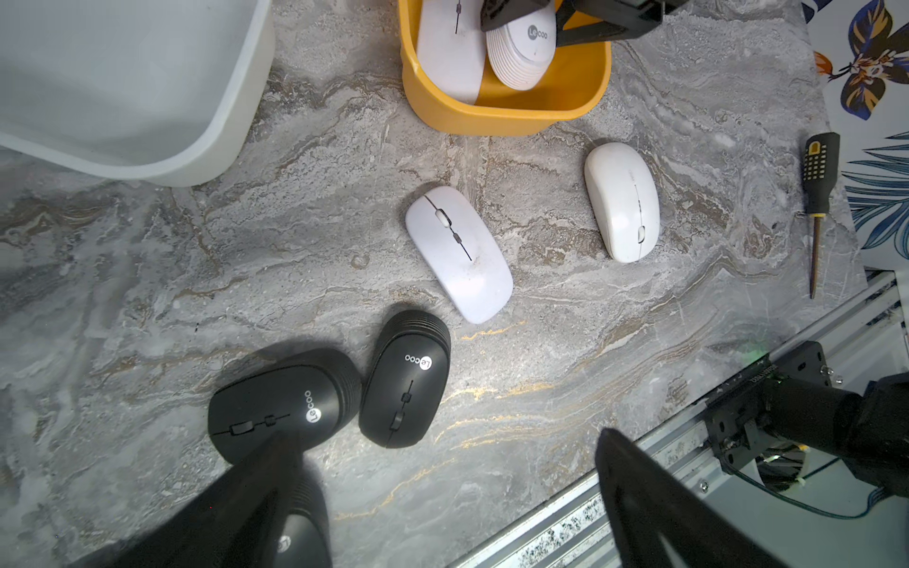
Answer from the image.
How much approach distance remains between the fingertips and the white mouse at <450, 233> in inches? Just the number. 6.8
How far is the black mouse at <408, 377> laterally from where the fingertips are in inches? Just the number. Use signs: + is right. -1.2
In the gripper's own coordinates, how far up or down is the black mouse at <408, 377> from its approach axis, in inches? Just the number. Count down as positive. 3.1
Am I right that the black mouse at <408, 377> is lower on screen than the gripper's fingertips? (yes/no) No
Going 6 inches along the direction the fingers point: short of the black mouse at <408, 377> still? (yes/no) No
